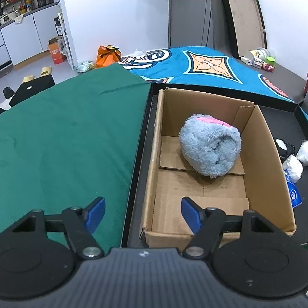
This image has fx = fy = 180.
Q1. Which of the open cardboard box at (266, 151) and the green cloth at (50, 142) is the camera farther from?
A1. green cloth

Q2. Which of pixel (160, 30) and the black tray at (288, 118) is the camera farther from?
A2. pixel (160, 30)

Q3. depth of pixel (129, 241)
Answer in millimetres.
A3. 199

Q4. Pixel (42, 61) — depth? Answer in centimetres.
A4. 174.3

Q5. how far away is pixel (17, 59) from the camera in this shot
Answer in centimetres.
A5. 164.3

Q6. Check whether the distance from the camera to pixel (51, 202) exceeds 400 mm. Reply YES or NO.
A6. NO

